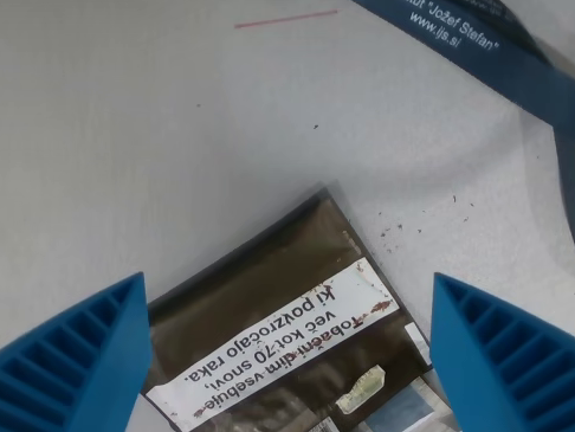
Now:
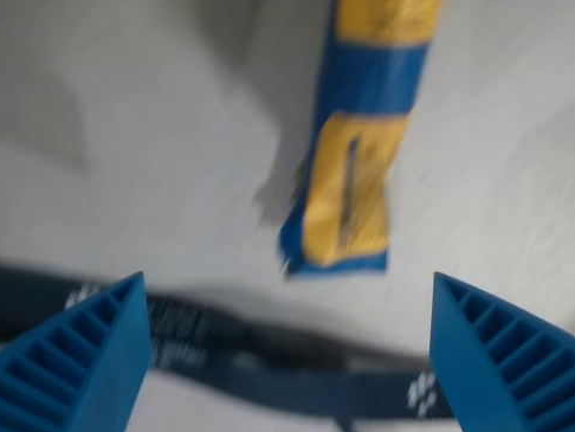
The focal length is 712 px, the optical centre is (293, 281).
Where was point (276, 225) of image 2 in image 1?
out of view
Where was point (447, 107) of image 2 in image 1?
out of view
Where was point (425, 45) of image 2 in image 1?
out of view
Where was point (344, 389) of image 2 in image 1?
out of view
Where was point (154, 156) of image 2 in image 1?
out of view
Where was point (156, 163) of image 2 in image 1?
out of view
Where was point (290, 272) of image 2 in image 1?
out of view
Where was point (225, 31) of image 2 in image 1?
out of view
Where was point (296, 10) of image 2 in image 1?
out of view
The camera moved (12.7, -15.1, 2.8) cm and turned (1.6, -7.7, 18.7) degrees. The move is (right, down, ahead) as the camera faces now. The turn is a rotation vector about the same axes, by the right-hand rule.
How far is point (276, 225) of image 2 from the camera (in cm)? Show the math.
Same point in image 1: out of view, so can't triangulate
Depth ~ 26.8 cm
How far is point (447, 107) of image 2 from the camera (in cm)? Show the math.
Same point in image 1: out of view, so can't triangulate
Depth ~ 25.3 cm
